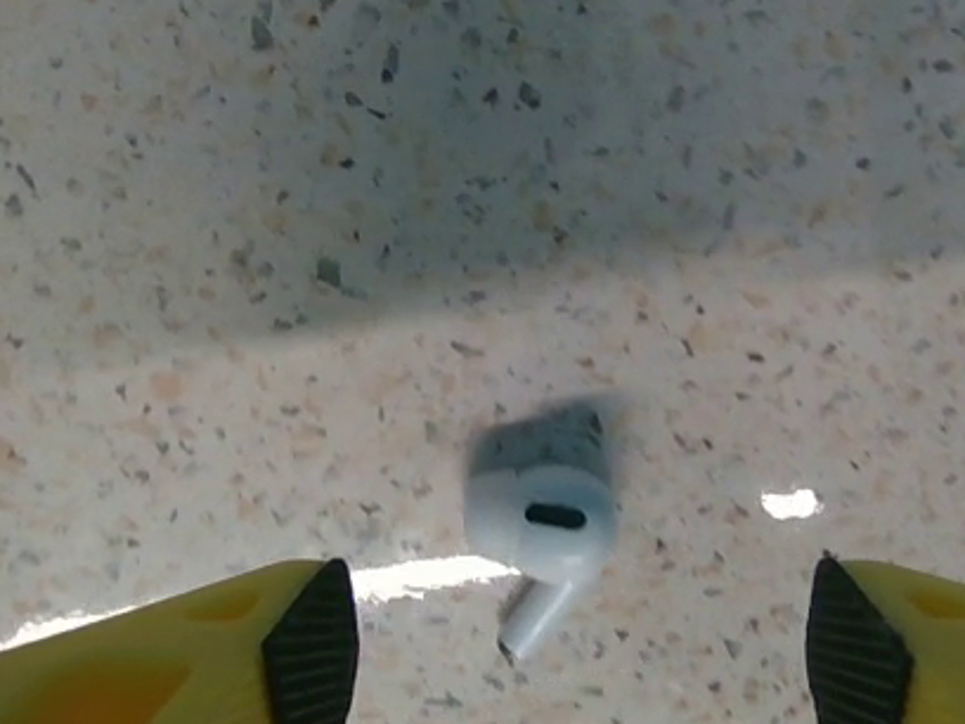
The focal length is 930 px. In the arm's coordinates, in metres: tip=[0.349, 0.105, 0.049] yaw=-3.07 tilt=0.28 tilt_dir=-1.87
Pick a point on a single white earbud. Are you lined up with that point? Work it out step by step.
Single white earbud: pixel (545, 514)
Going straight down, the gripper lands at: (557, 492)
Error right in the image ≈ -0.002 m
Error up in the image ≈ -0.003 m
Image right, in the arm's axes = (cos(yaw), sin(yaw)) = (cos(-3.07), sin(-3.07)) = (-0.997, -0.072)
Image up, in the arm's axes = (-sin(yaw), cos(yaw)) = (0.072, -0.997)
Move = error right × image right + error up × image up = -0.002 × (-0.997, -0.072) + (-0.003) × (0.072, -0.997) = (0.002, 0.003) m
Target = tip + move = (0.349, 0.105) + (0.002, 0.003) = (0.351, 0.108) m
Distance to move = √(0.002² + 0.003²) = 0.004 m
Lined up (within 0.02 m)? 0.004 < 0.02, so yes
